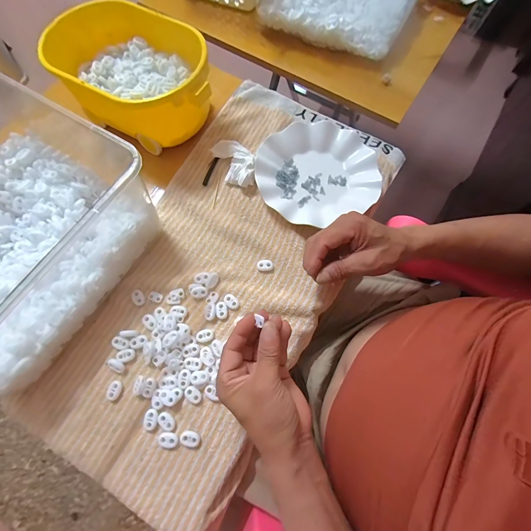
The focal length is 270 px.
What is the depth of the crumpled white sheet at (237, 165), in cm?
42.3
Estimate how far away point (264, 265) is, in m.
0.378
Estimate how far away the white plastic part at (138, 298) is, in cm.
36.6
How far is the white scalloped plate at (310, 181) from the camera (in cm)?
42.3
